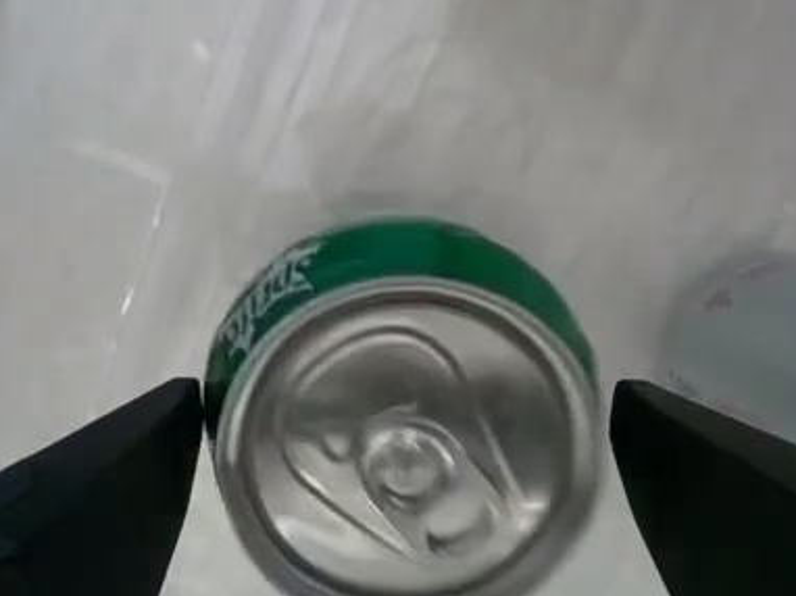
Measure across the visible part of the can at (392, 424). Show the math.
Actual size ≈ 5.4 cm
Endpoints: (211, 434), (594, 414)
Size in the image = √((594 − 211)² + (434 − 414)²) = 384 px
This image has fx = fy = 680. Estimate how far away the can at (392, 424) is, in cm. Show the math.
Depth = focal length × actual size / size in the image = 680 × 5.4 / 384 = 9.6 cm
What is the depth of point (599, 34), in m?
0.194
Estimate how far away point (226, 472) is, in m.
0.096
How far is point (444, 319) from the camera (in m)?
0.093
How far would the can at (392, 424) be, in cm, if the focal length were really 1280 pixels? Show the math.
Depth = focal length × actual size / size in the image = 1280 × 5.4 / 384 = 18.0 cm
